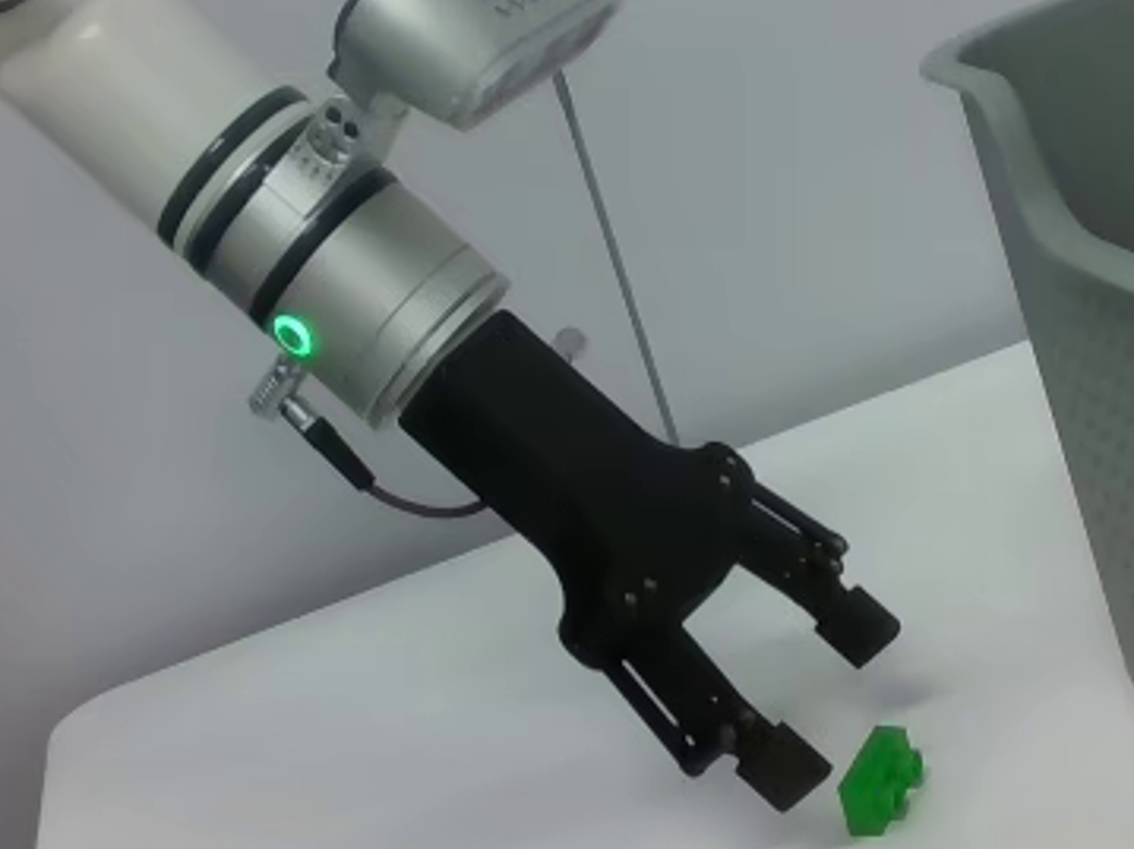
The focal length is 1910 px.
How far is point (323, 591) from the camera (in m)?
0.84
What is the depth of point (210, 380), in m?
0.81
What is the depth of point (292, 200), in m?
0.51
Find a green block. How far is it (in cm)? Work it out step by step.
Location: (882, 777)
Edges: (850, 831), (908, 741)
Size in the image = √((908 - 850)² + (831 - 741)²) = 107 px
Physical size ≈ 3.0 cm
Distance from the camera = focal length × physical size / size in the image = 1910 × 3.0 / 107 = 53.6 cm
